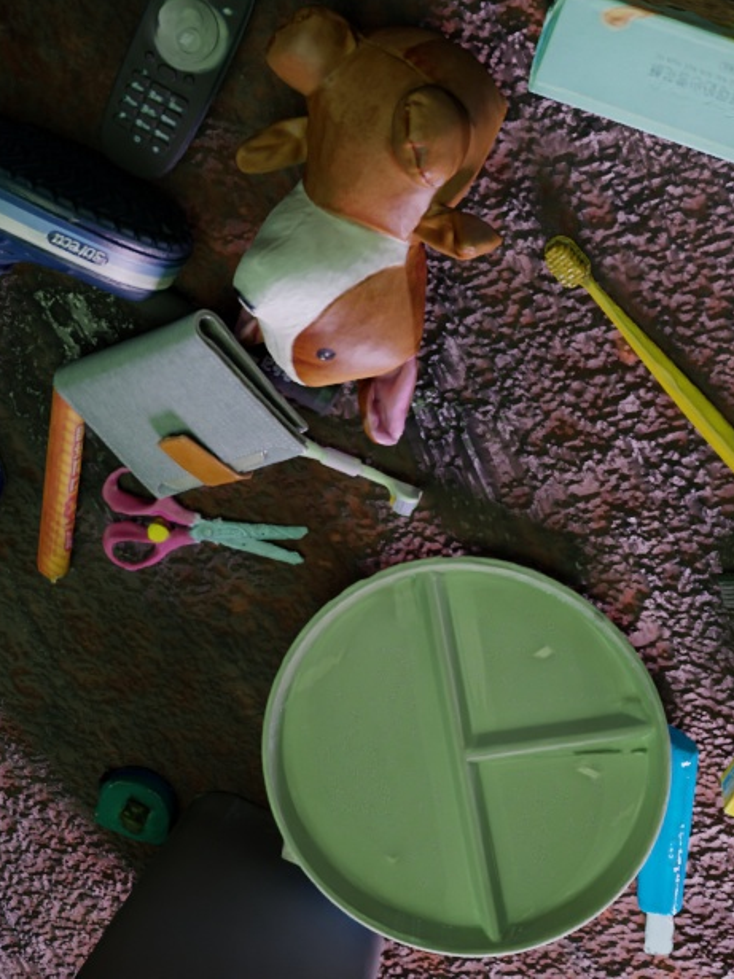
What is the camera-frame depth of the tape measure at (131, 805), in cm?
101.7
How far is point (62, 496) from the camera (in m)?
0.900
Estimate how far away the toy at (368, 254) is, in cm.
72.0
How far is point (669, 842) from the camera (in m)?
0.873
